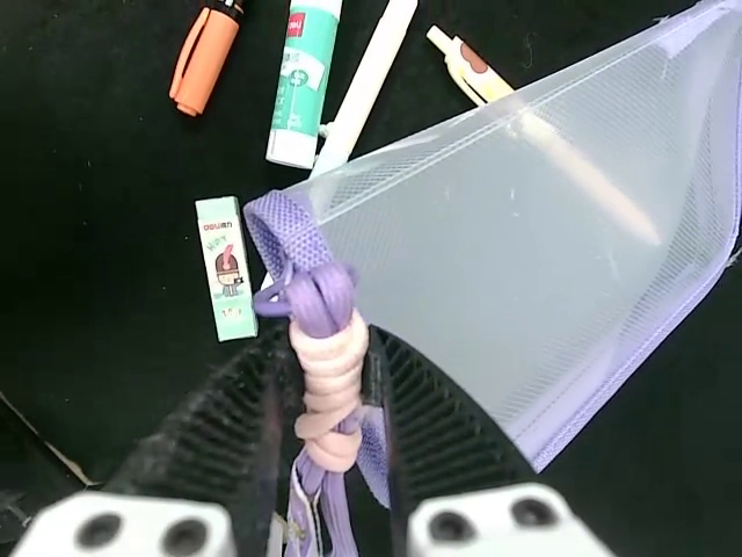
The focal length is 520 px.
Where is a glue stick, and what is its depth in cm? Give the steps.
Location: (313, 17)
Edges: (279, 77), (326, 85)
Size in pixels = sqrt((326 - 279)**2 + (85 - 77)**2) = 48 px
Actual size ~ 1.9 cm
Depth = focal length * actual size / size in pixels = 520 * 1.9 / 48 = 20.6 cm
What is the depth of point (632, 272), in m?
0.241
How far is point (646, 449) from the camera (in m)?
0.270
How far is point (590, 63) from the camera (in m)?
0.237
